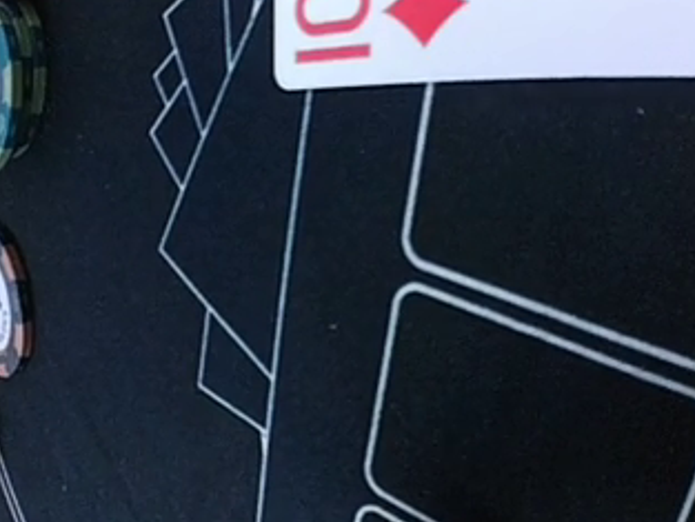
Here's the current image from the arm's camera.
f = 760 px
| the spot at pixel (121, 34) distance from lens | 5.4 in |
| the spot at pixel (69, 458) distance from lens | 6.9 in |
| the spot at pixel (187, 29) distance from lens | 4.9 in |
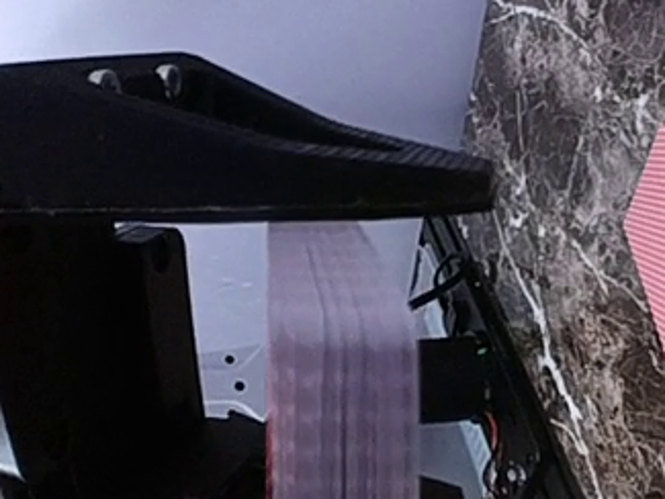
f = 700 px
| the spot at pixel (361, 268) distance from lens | 3.1 in |
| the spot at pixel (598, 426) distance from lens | 13.8 in |
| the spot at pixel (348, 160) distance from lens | 3.8 in |
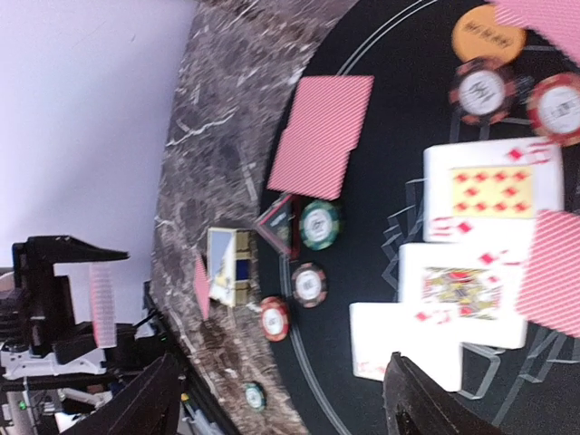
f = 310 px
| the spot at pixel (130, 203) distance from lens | 25.5 in |
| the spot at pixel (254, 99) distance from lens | 14.1 in |
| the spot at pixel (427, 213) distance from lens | 7.5 in |
